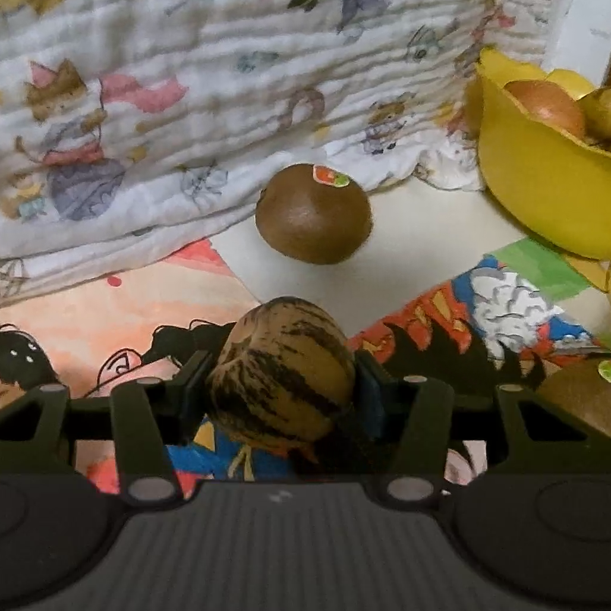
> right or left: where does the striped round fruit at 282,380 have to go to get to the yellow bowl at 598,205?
Right
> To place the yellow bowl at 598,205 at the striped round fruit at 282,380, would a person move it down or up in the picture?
Down
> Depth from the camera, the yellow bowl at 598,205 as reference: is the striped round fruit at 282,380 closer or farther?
Closer
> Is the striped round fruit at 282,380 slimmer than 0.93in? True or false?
False
